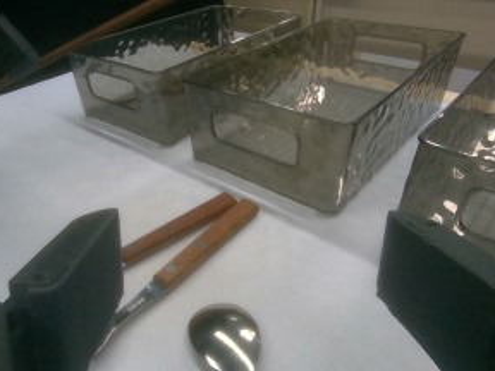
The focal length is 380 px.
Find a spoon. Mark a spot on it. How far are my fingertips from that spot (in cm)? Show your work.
Where the fingertips would meet: at (245, 228), depth ≈ 11.2 cm
Spoon: at (226, 339), depth ≈ 20.2 cm
Ahead = object depth - fingertip depth = 20.2 - 11.2 = 9.0 cm
Right of the fingertips ≈ -0.3 cm
Down from the fingertips ≈ 6.6 cm
Distance = √(ahead² + right² + down²) = √(9.0² + (-0.3)² + 6.6²) = 11.2 cm
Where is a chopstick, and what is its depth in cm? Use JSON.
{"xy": [50, 59], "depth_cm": 29.5}
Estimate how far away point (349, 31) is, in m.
0.45
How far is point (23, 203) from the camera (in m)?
0.32
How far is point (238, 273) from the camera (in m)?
0.24
